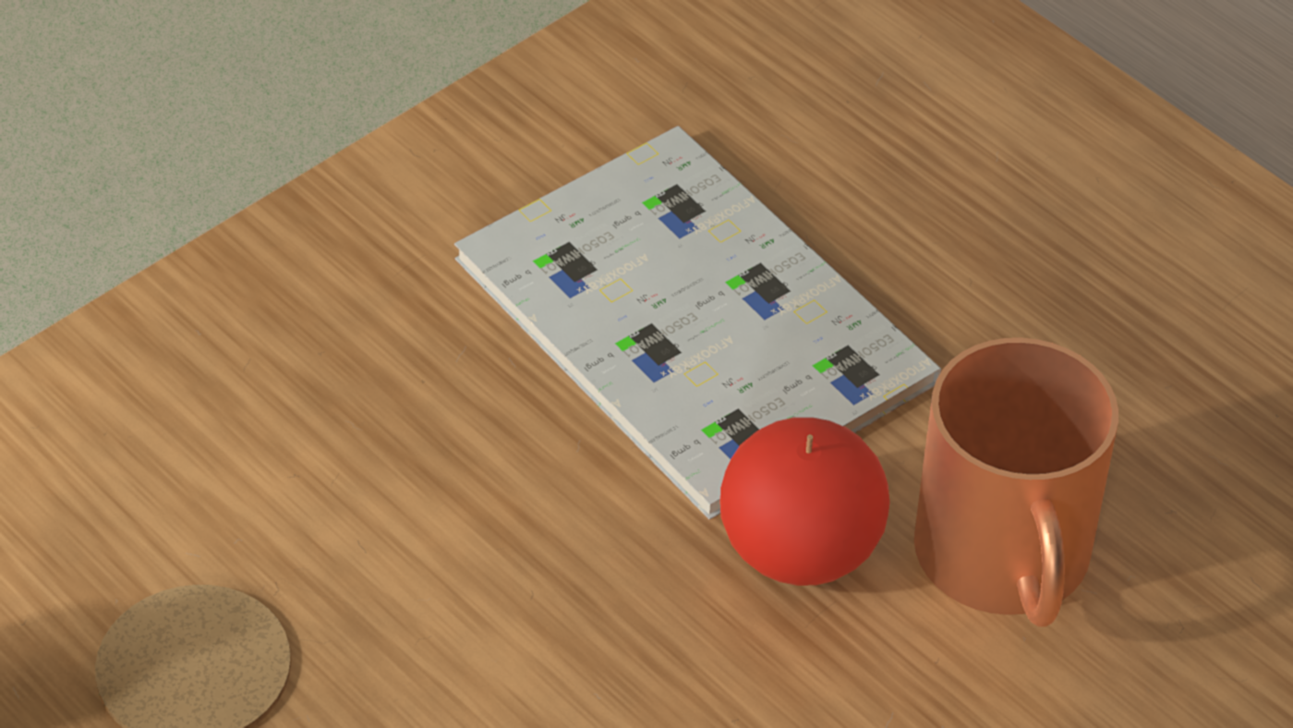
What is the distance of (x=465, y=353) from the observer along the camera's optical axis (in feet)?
5.026

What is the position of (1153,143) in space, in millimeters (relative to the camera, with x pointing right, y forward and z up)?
(270, 1638, 117)

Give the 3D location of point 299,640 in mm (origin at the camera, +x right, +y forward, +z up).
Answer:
(-160, 1414, -127)

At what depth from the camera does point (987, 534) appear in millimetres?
1389

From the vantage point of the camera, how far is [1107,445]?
1369 mm

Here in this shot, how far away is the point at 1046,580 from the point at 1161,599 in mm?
104

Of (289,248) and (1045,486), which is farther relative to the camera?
(289,248)

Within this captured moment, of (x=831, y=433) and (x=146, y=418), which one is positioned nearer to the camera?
(x=831, y=433)

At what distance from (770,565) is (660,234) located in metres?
0.235

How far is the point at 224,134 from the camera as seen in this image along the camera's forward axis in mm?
2944

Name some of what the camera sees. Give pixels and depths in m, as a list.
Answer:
- book [691,310]: 1.537 m
- mug [1003,515]: 1.376 m

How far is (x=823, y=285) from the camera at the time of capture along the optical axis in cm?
155.0

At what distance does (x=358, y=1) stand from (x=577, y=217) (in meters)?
1.540

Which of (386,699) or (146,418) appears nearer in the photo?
(386,699)

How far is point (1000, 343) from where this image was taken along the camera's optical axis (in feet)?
4.620

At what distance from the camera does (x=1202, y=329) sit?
5.086 feet

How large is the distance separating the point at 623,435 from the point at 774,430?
4.32 inches

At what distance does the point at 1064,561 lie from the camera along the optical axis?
1.356 m
